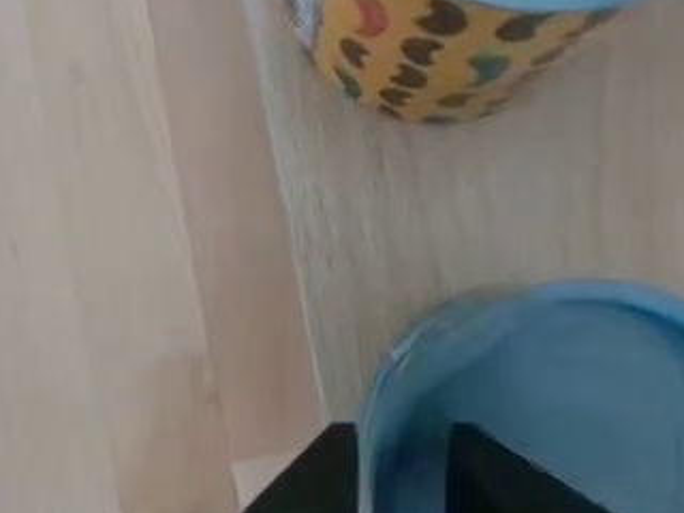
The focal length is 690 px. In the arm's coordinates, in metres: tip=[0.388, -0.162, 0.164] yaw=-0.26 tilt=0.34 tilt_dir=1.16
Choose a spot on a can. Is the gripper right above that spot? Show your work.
Can: at (426, 33)
Where the gripper would land: (382, 447)
Error right in the picture ~ 0.003 m
Error up in the picture ~ 0.059 m
Picture right, in the arm's axes = (cos(yaw), sin(yaw)) = (cos(-0.26), sin(-0.26)) = (0.966, -0.257)
Picture up, in the arm's axes = (-sin(yaw), cos(yaw)) = (0.257, 0.966)
Move = error right * picture right + error up * picture up = 0.003 * (0.966, -0.257) + 0.059 * (0.257, 0.966) = (0.018, 0.056) m
New position = tip + move = (0.388, -0.162) + (0.018, 0.056) = (0.406, -0.106) m
Distance to move = sqrt(0.018**2 + 0.056**2) = 0.059 m
Lined up (within 0.02 m)? 0.059 >= 0.02, so no
